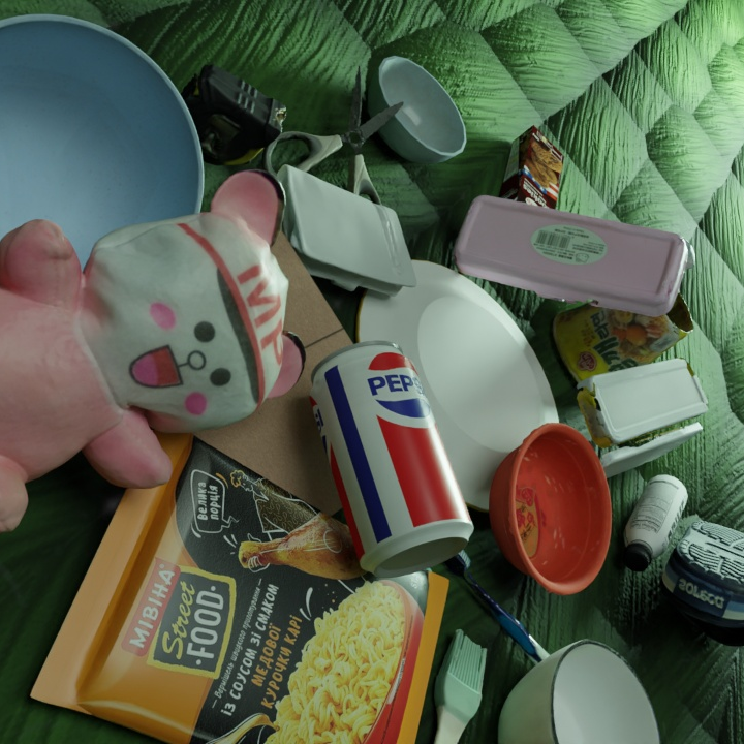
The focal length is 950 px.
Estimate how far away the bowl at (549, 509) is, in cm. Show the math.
Opposite edges: (552, 423), (552, 593)
Real size: about 13.2 cm
Size in pixels = 593 - 423 = 170 px
Depth = focal length * real size / size in pixels = 950 * 13.2 / 170 = 73.8 cm
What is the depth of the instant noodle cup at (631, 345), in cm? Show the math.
Opposite edges: (556, 349), (689, 310)
Real size: about 13.4 cm
Size in pixels = sqrt((689 - 556)^2 + (349 - 310)^2) = 139 px
Depth = focal length * real size / size in pixels = 950 * 13.4 / 139 = 91.6 cm
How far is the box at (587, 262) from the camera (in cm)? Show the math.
Opposite edges: (458, 234), (682, 280)
Real size: about 20.7 cm
Size in pixels = sqrt((682 - 458)^2 + (280 - 234)^2) = 229 px
Depth = focal length * real size / size in pixels = 950 * 20.7 / 229 = 85.9 cm
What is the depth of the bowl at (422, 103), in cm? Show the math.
Opposite edges: (412, 61), (413, 163)
Real size: about 9.4 cm
Size in pixels = sqrt((413 - 412)^2 + (163 - 61)^2) = 102 px
Depth = focal length * real size / size in pixels = 950 * 9.4 / 102 = 87.5 cm
